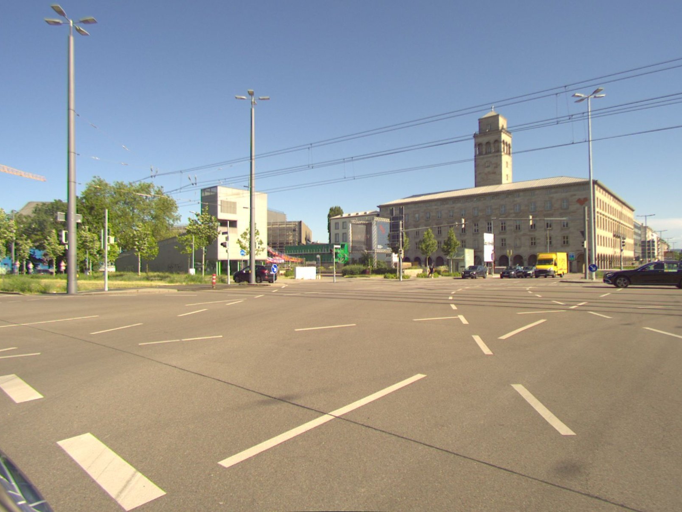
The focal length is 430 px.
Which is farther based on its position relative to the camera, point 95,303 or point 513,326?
point 95,303

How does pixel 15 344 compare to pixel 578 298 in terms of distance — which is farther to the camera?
pixel 578 298

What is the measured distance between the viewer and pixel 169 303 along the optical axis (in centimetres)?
1570

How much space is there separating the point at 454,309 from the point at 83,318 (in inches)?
408

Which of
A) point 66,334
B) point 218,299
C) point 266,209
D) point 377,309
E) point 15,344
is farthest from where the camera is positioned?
point 266,209

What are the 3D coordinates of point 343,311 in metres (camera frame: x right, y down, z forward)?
(0.07, 1.55, 12.28)

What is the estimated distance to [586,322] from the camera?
9.38m

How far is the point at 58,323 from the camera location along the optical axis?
1085 cm

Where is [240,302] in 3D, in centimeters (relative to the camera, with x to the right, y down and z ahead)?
(-372, 166, 1572)

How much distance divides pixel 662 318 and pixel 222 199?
2404 inches

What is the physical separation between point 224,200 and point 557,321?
60357mm

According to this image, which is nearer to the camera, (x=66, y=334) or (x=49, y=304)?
(x=66, y=334)

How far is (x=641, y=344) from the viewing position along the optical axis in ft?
22.4

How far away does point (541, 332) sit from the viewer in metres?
8.10

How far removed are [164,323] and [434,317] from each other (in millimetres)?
6615

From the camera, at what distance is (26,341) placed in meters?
8.06

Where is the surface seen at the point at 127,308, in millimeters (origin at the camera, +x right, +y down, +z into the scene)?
(-7212, 1712, 14364)

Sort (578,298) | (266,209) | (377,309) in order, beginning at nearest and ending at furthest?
(377,309), (578,298), (266,209)

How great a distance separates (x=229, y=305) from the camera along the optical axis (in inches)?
573

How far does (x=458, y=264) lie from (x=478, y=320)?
60022 mm

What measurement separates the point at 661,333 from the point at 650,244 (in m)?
74.5

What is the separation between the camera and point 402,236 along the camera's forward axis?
150 ft

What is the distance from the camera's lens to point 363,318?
419 inches
